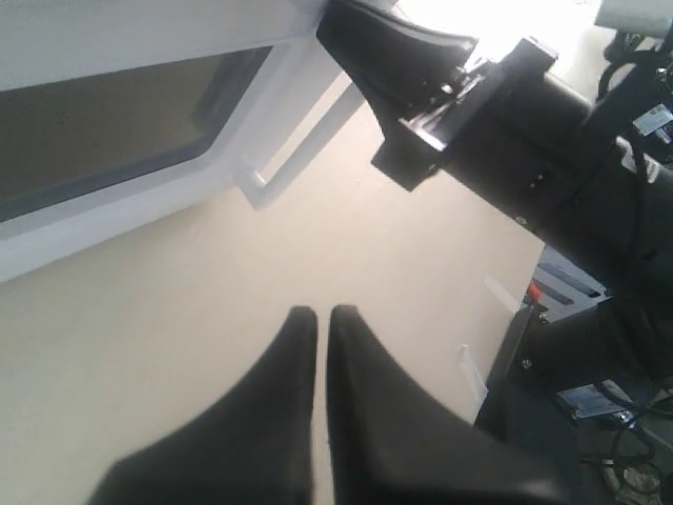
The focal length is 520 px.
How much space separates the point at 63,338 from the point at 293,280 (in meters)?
0.185

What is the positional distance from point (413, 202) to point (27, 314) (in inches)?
15.61

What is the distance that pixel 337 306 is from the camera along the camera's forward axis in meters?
0.467

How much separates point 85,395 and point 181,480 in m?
0.330

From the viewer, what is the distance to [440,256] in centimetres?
57.4

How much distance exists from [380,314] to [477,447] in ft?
1.414

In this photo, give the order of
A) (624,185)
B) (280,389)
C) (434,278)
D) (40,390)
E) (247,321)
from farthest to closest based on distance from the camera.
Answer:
(434,278) → (247,321) → (40,390) → (624,185) → (280,389)

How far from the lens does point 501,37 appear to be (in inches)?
37.56

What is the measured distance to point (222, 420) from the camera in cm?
7.1

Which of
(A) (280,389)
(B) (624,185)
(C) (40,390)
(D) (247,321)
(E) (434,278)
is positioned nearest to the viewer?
(A) (280,389)

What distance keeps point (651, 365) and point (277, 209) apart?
35.5 cm

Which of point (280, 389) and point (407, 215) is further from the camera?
point (407, 215)

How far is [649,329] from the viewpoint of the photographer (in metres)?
0.449

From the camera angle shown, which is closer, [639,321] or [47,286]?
[47,286]

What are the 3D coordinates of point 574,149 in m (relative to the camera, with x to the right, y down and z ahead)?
(0.111, -0.037, 0.241)

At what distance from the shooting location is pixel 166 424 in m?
0.352

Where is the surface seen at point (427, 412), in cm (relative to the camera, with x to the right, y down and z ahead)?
(1.3, 2.6, 7.5)

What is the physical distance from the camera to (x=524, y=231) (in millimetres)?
679

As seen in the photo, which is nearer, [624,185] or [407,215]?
[624,185]

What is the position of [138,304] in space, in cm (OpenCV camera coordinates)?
(-14.5, 5.5, 38.3)

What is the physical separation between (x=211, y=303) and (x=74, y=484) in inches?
5.85

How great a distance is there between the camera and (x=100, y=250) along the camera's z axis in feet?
1.275

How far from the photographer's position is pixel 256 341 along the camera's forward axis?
41.5 centimetres
